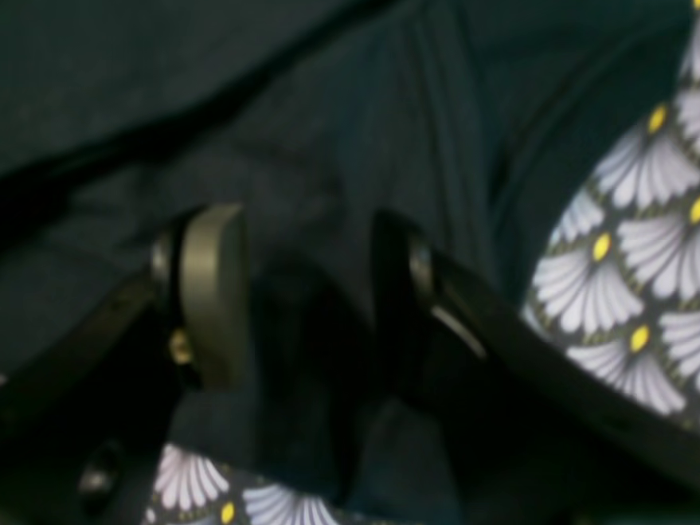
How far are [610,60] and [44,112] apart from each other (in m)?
0.176

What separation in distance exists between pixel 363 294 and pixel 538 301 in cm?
5.7

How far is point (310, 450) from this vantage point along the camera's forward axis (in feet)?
0.448

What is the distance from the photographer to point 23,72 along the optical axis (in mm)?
133

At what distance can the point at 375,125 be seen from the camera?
0.459ft

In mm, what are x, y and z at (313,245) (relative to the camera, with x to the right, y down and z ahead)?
(-12, -5, 136)

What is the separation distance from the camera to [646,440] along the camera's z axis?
5.3 centimetres

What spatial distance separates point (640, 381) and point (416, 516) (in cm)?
8.0

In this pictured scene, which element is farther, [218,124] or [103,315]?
[218,124]

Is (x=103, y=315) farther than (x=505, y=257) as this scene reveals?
No

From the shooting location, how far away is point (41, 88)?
13.3 cm

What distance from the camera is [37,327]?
0.131 metres

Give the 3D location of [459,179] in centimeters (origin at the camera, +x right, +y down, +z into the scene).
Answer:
(3.3, -2.5, 13.8)

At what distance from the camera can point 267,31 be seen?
0.134 m

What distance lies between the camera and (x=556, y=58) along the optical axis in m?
0.139

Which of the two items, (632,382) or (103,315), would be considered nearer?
(103,315)

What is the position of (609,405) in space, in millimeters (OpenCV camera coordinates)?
(33, 19, 59)

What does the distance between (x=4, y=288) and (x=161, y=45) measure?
9.6 centimetres

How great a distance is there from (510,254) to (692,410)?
72 millimetres

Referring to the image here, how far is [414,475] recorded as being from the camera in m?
0.135

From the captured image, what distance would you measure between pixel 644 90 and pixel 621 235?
0.044 meters
